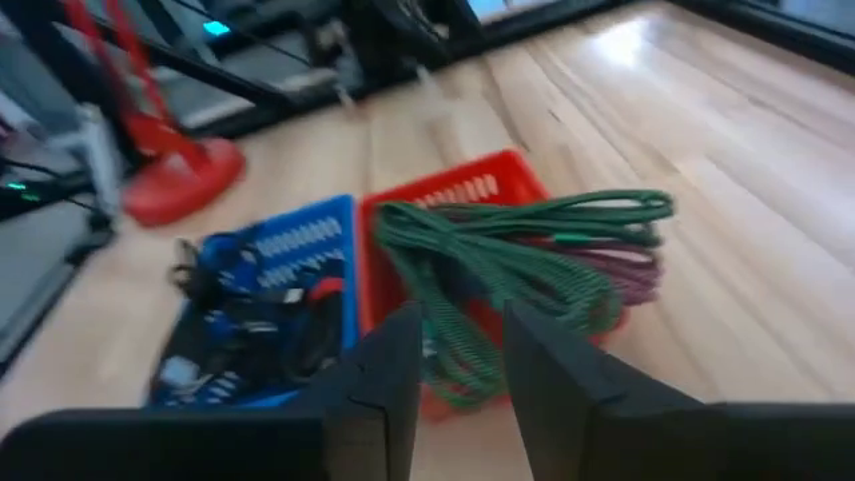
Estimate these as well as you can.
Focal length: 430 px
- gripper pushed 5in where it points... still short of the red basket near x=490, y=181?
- Yes.
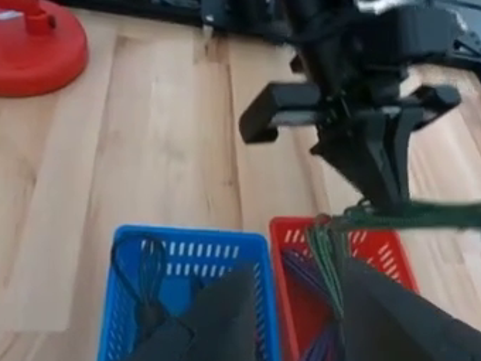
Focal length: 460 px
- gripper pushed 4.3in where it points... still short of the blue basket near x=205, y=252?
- Yes.
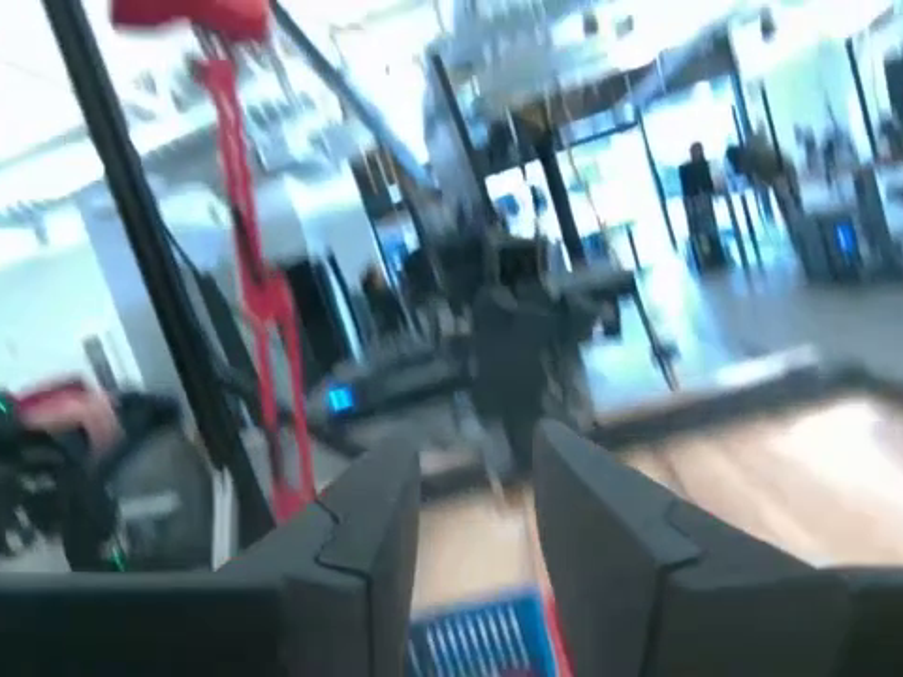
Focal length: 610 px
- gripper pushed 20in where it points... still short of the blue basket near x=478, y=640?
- No.
